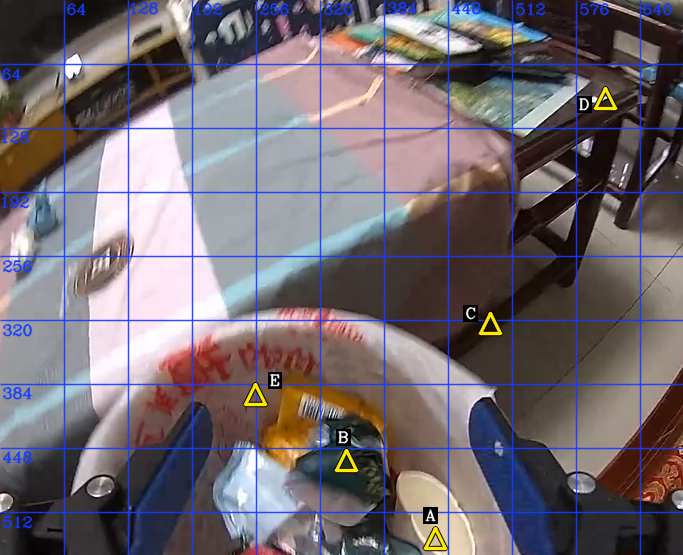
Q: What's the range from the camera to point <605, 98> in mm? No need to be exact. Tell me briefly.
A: 377 mm, roughly.
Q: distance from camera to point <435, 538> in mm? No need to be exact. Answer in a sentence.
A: I'd estimate 210 mm.
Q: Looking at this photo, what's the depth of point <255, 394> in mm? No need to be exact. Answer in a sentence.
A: Its depth is about 272 mm.
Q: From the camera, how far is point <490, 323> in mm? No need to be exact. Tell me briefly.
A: Looks like 668 mm.
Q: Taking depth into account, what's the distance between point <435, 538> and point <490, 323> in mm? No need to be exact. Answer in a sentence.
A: My estimate is 510 mm.
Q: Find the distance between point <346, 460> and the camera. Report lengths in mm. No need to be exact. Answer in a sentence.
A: It's 200 mm away.
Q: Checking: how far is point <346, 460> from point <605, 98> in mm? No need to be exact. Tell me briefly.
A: 499 mm or so.
